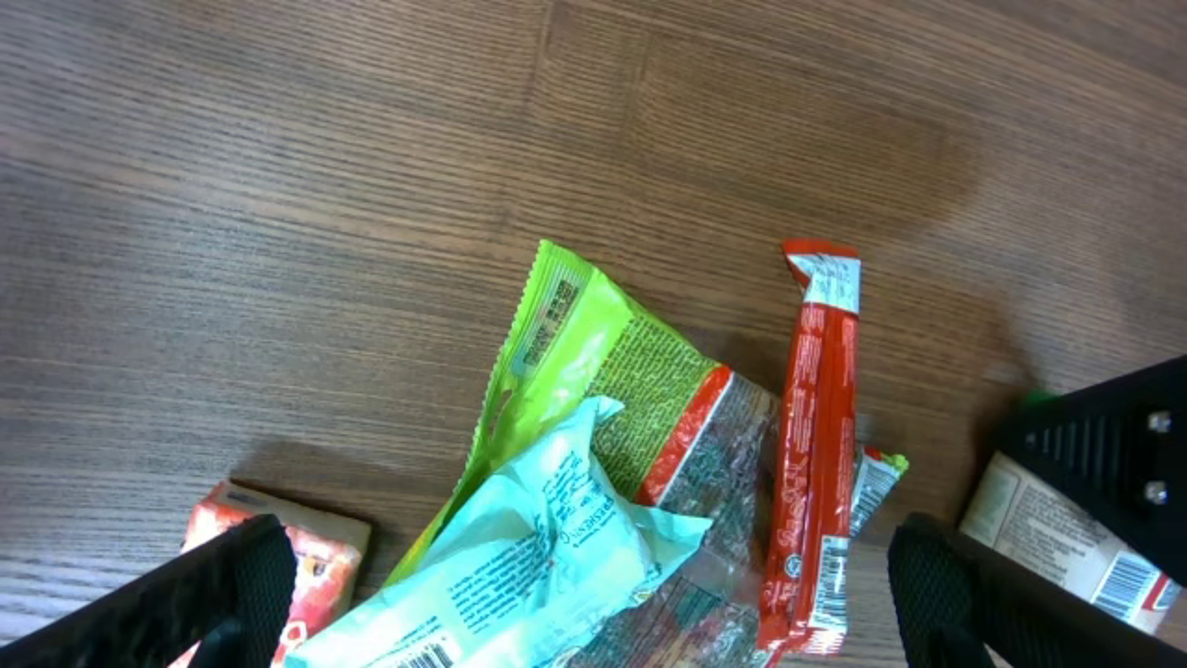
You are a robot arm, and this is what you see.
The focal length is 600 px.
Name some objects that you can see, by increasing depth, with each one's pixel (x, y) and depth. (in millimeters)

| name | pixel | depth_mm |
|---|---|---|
| light blue plastic packet | [544, 552] | 179 |
| red snack stick wrapper | [802, 607] | 206 |
| green plastic food bag | [690, 436] | 220 |

